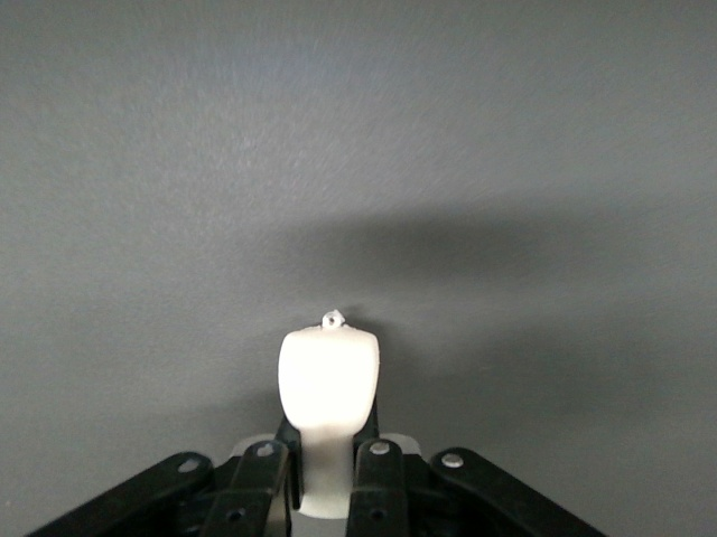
How far from the camera would you say the bun near (327, 379) is?
Answer:
roughly 0.138 m
Find the distance between point (463, 229) and the camera.
Answer:
roughly 0.168 m
Give me the depth of point (687, 213).
Answer:
roughly 0.165 m
Is point (402, 237) at less than 0.3 m from the camera? Yes or no?
Answer:
yes
Is point (18, 46) less than 0.076 m away from where the picture was taken? Yes or no?
Answer:
no
Guess how far point (84, 305) is from the lens.
Answer:
roughly 0.176 m
What's the depth to point (347, 235)?
Answer:
roughly 0.169 m
